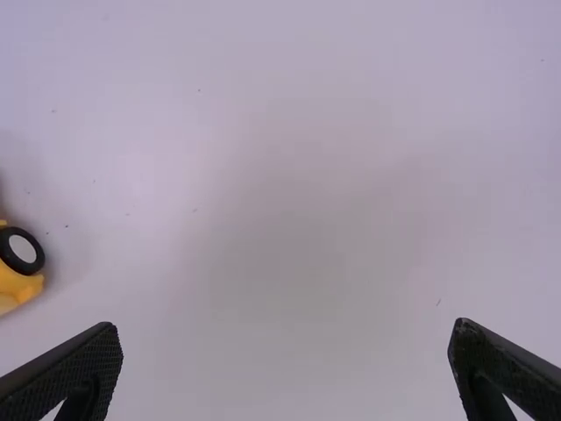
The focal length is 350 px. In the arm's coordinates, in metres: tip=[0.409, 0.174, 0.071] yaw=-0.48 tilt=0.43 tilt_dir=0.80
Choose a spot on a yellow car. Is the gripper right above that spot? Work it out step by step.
Yellow car: at (22, 254)
Going straight down, the gripper lands at: (260, 266)
Error right in the image: about -0.121 m
Error up in the image: about 0.012 m
Image right, in the arm's axes = (cos(yaw), sin(yaw)) = (cos(-0.48), sin(-0.48)) = (0.887, -0.462)
Image up, in the arm's axes = (-sin(yaw), cos(yaw)) = (0.462, 0.887)
Move = error right * image right + error up * image up = -0.121 * (0.887, -0.462) + 0.012 * (0.462, 0.887) = (-0.102, 0.067) m
New position = tip + move = (0.409, 0.174) + (-0.102, 0.067) = (0.307, 0.241) m
Distance to move = sqrt((-0.102)^2 + 0.067^2) = 0.122 m
Lined up (within 0.02 m)? 0.122 >= 0.02, so no
